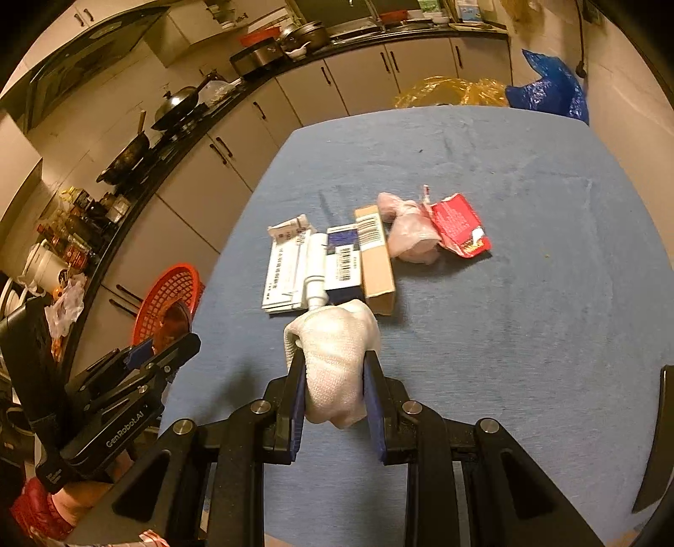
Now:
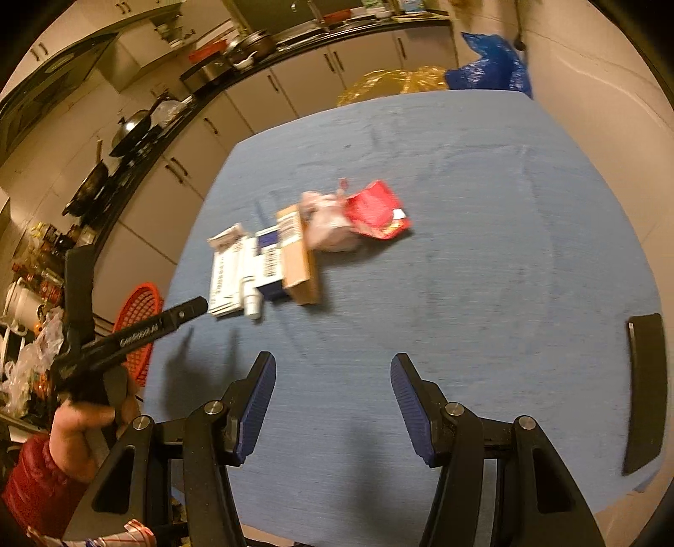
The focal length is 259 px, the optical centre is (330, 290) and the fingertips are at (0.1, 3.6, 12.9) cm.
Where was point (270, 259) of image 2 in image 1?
[344, 261]
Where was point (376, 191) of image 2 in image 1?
[456, 204]
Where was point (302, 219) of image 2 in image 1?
[382, 222]
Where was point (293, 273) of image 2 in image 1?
[375, 281]
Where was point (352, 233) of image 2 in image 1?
[437, 247]
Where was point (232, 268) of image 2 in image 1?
[292, 263]
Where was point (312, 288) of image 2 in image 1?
[392, 299]
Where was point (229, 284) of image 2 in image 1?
[288, 280]
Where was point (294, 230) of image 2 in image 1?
[377, 234]
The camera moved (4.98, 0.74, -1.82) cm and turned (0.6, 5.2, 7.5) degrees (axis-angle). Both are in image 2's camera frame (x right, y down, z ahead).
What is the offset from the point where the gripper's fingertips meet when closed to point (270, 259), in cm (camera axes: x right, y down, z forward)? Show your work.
Match in image 1: (344, 261)
Lens distortion: small
Corrected for the turn = (344, 261) rotated by (-0.6, -5.2, -7.5) degrees = (317, 264)
Shift in x = 317 − 270 = 47 px
Pixels from centre = 317 − 330 = -13 px
Depth = (focal length × move right − pixels from centre × move ahead) / shift = (259 × 4.98 − (-13) × (-1.82)) / 47 = (1289.82 − 23.66) / 47 = 1266.16 / 47 = 26.9 cm
Right of the camera ≈ -6.5 cm
Down from the camera ≈ -3.3 cm
Offset = (right, down, depth) − fingertips = (-6.5, -3.3, 26.9) − (0.1, 3.6, 12.9) = (-6.6, -6.9, 14.0) cm
Between the fingers? no
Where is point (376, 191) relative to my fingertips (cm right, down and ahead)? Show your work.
Match in image 1: (456, 204)
Lens distortion: too large to triangulate
Estimated depth ≈ 28.3 cm
Right of the camera ≈ 5.3 cm
Down from the camera ≈ -11.6 cm
Offset = (right, down, depth) − fingertips = (5.3, -11.6, 28.3) − (0.1, 3.6, 12.9) = (5.2, -15.2, 15.4) cm
Between the fingers? no
